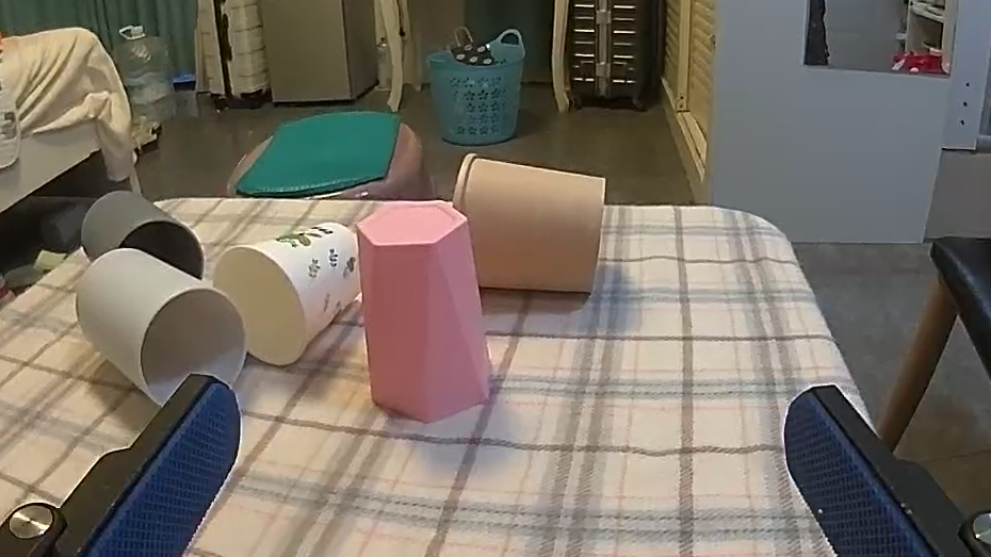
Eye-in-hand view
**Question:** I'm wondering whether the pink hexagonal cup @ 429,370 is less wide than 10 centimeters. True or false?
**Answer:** true

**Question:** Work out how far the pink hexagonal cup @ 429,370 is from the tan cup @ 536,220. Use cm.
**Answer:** 11.8 centimeters

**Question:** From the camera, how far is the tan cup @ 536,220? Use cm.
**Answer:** 38.6 centimeters

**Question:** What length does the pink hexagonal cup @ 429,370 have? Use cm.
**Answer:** 10.9 centimeters

